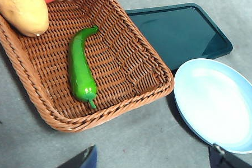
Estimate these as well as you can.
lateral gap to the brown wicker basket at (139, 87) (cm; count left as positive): 2.3
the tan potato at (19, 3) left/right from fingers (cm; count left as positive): 17.7
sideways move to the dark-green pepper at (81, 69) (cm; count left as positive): 9.9
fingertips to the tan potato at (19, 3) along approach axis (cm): 24.4
